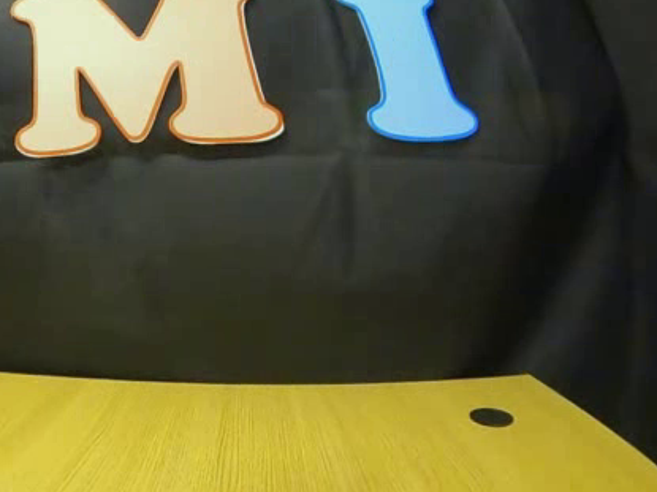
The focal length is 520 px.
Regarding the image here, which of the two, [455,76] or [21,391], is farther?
[455,76]

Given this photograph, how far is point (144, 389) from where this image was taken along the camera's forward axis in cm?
59.5

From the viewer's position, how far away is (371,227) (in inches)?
26.43

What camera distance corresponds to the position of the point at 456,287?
701mm

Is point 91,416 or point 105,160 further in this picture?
point 105,160

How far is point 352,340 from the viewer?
2.221 ft

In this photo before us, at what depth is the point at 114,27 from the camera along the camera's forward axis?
601 millimetres

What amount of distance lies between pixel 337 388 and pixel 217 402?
171mm

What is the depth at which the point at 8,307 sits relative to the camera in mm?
590

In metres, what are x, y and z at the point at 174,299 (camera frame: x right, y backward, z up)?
(-0.200, -0.631, -0.080)

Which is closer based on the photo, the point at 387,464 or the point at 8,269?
the point at 387,464

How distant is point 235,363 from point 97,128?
0.400 m

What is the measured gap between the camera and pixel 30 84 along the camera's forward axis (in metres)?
0.580

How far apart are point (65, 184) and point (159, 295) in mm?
211

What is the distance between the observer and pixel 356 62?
0.673 meters

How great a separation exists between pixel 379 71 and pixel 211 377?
20.88 inches

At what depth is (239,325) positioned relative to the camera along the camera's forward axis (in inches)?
25.53

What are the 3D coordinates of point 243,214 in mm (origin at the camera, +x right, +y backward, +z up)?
(-109, -640, 45)

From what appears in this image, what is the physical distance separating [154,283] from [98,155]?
0.208 m

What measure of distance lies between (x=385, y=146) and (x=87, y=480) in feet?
1.858

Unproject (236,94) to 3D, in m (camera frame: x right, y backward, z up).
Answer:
(-0.104, -0.633, 0.224)
